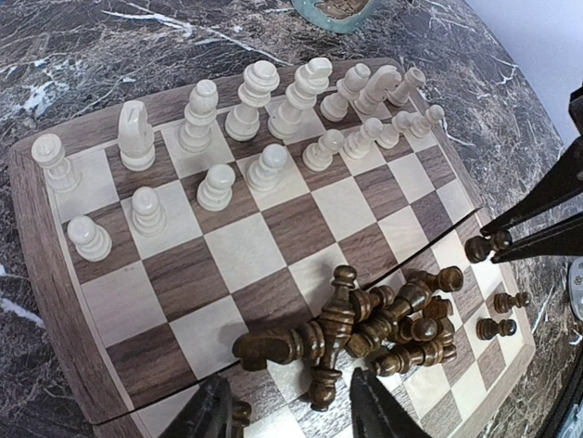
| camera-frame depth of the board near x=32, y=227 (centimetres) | 11.3 |
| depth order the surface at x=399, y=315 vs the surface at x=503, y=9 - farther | surface at x=503, y=9 |
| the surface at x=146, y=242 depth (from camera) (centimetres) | 13.2 |
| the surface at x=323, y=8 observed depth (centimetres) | 23.7 |
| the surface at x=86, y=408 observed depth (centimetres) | 9.9 |
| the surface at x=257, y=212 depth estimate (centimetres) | 15.5 |
